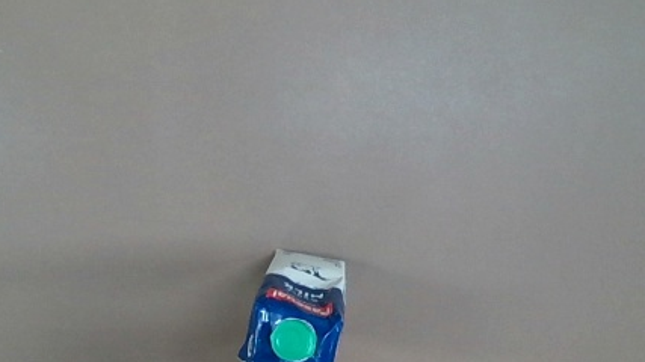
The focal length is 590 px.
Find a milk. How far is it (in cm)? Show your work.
Position in the image: (295, 332)
Opposite edges: (251, 319), (340, 335)
Size in the image = √((340 − 251)² + (335 − 319)²) = 90 px
Actual size ≈ 6.9 cm
Distance from the camera = focal length × actual size / size in the image = 590 × 6.9 / 90 = 45.2 cm
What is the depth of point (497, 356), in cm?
64.9
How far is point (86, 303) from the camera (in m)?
0.648
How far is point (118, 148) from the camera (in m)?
0.618
